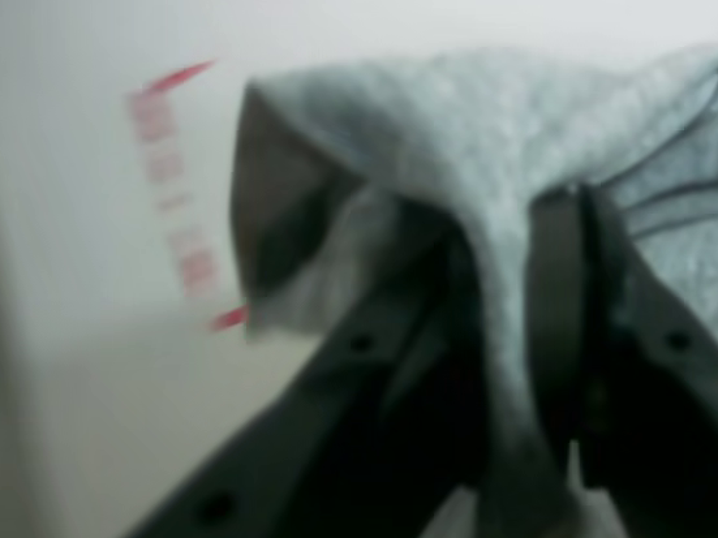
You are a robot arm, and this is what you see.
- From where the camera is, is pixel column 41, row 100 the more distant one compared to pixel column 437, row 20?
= Yes.
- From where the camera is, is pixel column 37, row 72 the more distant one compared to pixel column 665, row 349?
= Yes.
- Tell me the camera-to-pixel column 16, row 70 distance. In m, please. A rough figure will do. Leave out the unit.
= 0.53
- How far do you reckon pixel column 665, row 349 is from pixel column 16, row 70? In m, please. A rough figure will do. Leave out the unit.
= 0.53
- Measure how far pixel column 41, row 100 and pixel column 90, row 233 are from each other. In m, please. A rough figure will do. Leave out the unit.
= 0.10
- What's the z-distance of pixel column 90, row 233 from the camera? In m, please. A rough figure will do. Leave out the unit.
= 0.47
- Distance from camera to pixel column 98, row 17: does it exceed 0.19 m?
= Yes.
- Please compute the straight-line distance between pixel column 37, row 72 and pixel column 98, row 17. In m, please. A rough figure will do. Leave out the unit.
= 0.06
